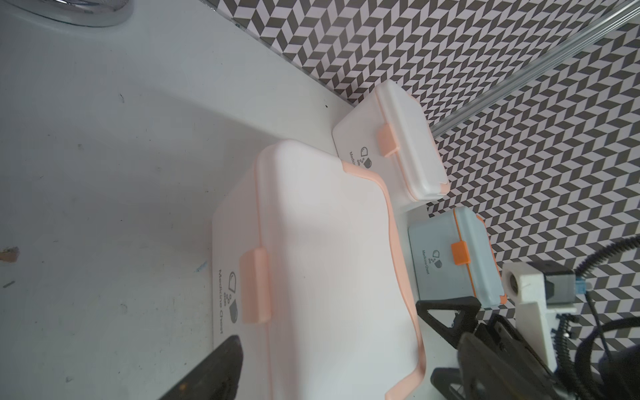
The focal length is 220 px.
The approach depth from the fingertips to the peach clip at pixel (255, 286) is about 0.048 meters.
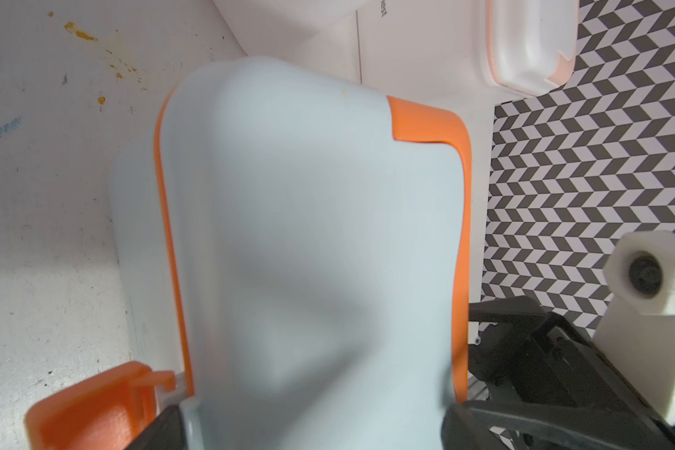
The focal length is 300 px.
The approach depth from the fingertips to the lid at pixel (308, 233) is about 0.022 meters.
